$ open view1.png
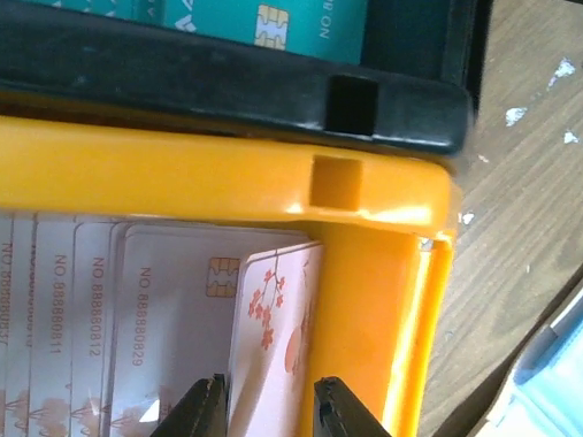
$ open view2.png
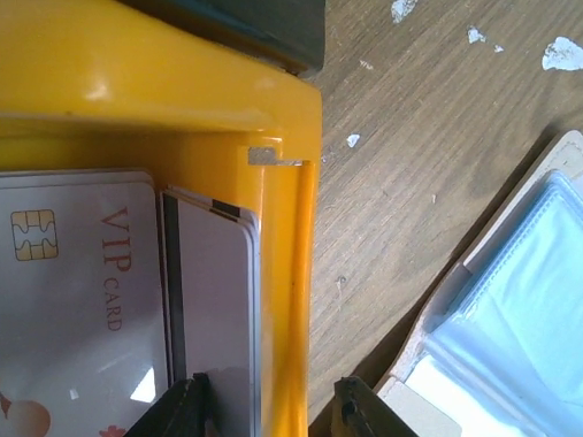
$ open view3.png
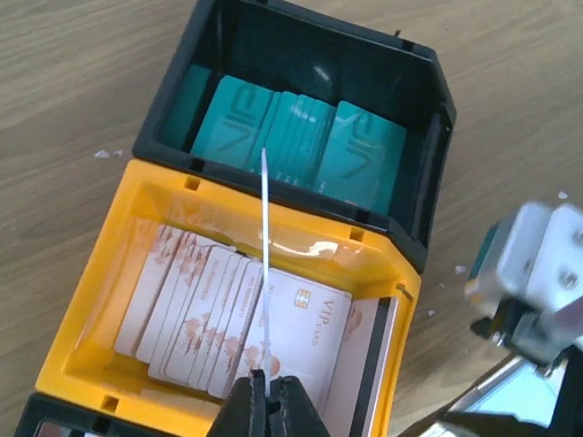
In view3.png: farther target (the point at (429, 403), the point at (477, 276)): the point at (429, 403)
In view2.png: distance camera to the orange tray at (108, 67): 44 millimetres
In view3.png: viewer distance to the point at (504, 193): 344 millimetres
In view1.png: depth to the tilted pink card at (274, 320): 103 millimetres
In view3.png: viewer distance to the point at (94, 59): 328 millimetres
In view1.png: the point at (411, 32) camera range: 111 millimetres
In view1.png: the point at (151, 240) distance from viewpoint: 115 millimetres
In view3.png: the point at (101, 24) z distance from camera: 337 millimetres
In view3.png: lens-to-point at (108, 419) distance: 195 millimetres
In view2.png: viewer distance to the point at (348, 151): 133 millimetres
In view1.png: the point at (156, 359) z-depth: 118 millimetres
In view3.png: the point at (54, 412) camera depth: 191 millimetres
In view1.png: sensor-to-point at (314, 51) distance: 121 millimetres
